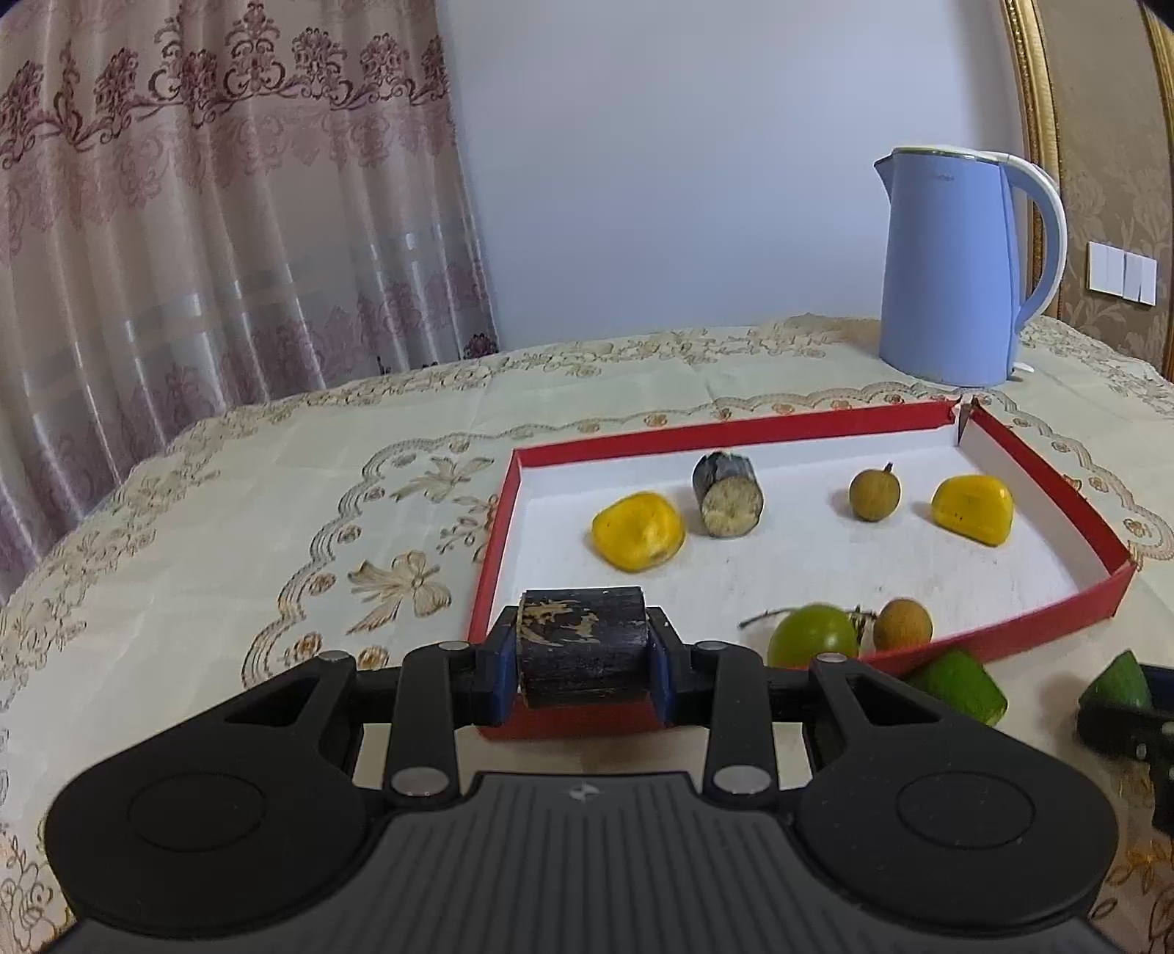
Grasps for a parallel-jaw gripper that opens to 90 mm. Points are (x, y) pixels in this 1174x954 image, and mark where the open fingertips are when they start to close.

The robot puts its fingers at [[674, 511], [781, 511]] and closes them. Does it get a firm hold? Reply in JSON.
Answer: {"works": true}

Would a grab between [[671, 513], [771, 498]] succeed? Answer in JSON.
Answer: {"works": true}

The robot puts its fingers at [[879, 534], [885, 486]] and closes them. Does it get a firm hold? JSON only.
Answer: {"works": true}

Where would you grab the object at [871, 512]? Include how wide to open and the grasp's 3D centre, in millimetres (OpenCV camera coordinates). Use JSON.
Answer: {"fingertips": [[839, 483], [901, 539]], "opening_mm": 62, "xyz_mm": [160, 12, 281]}

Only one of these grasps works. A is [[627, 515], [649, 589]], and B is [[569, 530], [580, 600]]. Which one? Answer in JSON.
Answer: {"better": "A", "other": "misses"}

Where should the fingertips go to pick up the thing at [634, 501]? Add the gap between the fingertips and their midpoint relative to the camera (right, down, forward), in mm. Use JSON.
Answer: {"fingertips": [[583, 532], [690, 567]], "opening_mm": 66, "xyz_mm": [26, 31, 281]}

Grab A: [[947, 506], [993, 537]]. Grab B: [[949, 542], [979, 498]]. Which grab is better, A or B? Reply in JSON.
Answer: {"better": "B", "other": "too_narrow"}

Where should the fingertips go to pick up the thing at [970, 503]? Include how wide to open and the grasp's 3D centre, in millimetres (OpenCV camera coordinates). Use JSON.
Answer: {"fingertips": [[908, 494], [1034, 544]], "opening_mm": 85, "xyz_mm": [218, 17, 254]}

